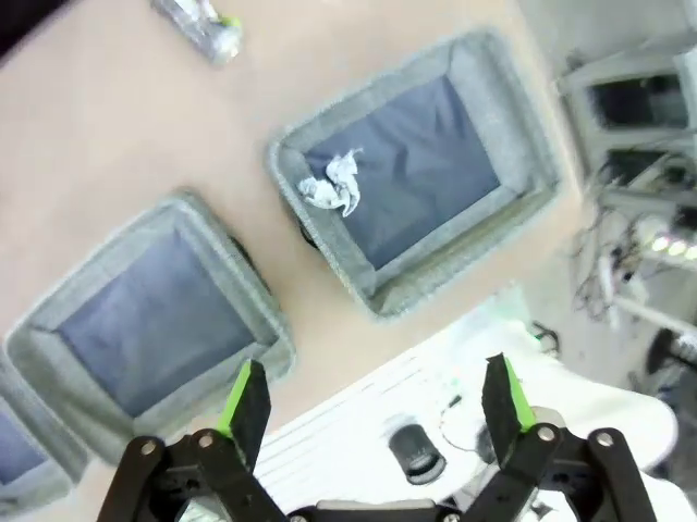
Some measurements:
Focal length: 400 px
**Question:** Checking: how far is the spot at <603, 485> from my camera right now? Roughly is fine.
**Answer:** 3 inches

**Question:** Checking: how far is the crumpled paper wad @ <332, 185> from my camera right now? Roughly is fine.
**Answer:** 16 inches

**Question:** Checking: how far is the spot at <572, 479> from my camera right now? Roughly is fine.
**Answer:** 3 inches

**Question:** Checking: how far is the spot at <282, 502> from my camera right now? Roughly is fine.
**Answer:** 28 inches

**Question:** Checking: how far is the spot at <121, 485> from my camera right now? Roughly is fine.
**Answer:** 3 inches

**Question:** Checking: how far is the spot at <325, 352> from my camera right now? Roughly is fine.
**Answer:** 19 inches

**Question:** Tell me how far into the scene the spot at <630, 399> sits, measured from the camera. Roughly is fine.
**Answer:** 16 inches

